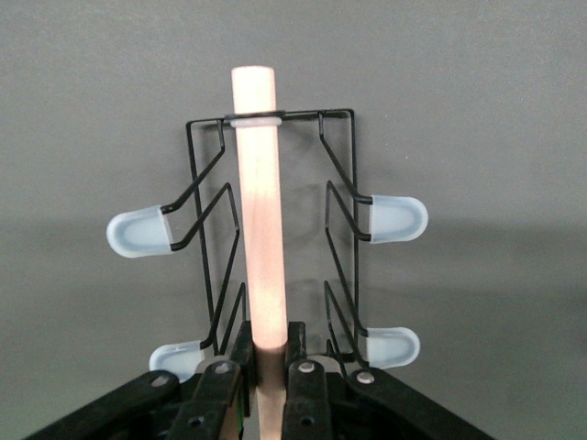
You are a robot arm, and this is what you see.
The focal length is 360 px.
Q1. From the camera, how far is the spot at [352, 271]? Use a full sentence.
A1. In camera coordinates, the spot at [352, 271] has a depth of 12.6 in.

Q2. Please tell me the depth of the spot at [248, 48] as seen from the camera. Use a full sentence.
A2. The spot at [248, 48] lies at roughly 10.8 in from the camera.

Q3. Please compute the straight-line distance between the spot at [352, 271] and the spot at [464, 204]. Reply in plain English.
A3. Straight-line distance, the spot at [352, 271] to the spot at [464, 204]: 4.4 in.

Q4. The spot at [411, 421] or the spot at [302, 234]: which one is nearer the camera? Use a full sentence.
A4. When the spot at [411, 421] and the spot at [302, 234] are compared by distance to the camera, the closer is the spot at [411, 421].

